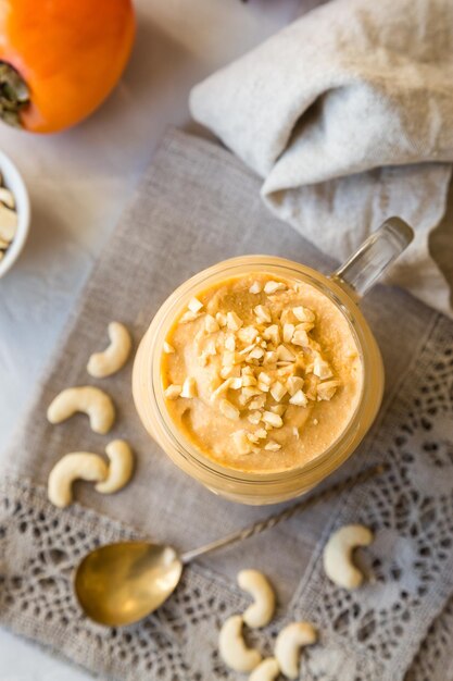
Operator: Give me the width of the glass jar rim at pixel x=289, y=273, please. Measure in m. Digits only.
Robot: 0.074
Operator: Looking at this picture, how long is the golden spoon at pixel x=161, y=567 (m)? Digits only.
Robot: 0.127
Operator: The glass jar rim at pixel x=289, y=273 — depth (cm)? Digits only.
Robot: 43.7
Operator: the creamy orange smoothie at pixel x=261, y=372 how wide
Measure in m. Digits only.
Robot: 0.066
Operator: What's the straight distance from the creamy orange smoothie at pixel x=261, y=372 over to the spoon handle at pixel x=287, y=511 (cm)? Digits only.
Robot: 8.6
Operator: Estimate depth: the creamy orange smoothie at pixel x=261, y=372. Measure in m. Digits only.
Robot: 0.424
